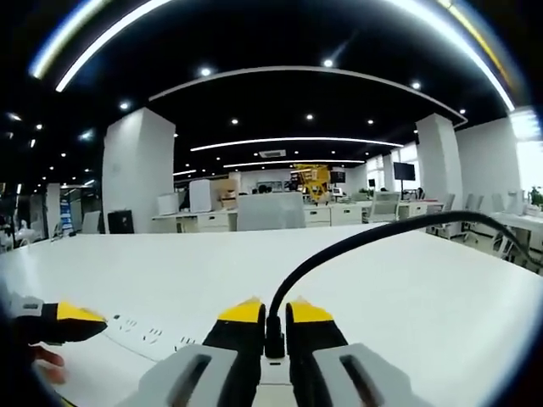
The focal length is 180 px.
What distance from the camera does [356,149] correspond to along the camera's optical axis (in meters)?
4.899

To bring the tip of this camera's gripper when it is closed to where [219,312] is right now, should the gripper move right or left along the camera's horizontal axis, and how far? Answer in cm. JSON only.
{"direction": "left", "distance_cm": 8.3}

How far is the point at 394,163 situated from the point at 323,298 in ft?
12.478

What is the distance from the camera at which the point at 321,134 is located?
4.517 m

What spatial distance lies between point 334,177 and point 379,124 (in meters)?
1.960

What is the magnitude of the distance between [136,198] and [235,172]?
332.5 cm

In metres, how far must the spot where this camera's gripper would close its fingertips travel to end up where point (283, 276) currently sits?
0.189

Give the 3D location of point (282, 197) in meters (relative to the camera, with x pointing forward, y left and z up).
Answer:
(1.222, -0.051, 0.127)

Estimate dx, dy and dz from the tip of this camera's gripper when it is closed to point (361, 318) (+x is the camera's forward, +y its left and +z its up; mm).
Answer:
(40, -90, -65)

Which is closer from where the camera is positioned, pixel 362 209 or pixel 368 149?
pixel 362 209

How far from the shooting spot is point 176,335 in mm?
145

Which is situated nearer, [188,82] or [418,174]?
[188,82]

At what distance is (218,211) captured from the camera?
6.856 ft

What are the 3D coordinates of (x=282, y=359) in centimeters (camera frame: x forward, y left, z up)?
(12.0, -0.7, -12.7)

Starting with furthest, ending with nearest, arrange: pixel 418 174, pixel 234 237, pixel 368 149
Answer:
1. pixel 368 149
2. pixel 418 174
3. pixel 234 237

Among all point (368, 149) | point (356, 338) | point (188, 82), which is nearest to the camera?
point (356, 338)

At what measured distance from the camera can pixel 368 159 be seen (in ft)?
16.291

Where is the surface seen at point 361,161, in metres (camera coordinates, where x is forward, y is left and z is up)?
(4.947, -2.688, 1.689)

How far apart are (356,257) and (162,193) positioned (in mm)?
3160

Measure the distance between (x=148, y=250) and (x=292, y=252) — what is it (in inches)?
18.74

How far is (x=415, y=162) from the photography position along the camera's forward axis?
4.085 meters

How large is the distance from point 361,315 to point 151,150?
3192mm

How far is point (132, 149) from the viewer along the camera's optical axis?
1.920 m

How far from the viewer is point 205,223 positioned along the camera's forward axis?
2.072 meters

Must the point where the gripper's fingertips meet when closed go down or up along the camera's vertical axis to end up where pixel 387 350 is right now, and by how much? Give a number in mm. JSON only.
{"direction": "down", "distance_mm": 71}

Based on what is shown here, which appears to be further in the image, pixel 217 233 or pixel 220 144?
pixel 220 144

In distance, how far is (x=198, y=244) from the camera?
1.896 feet
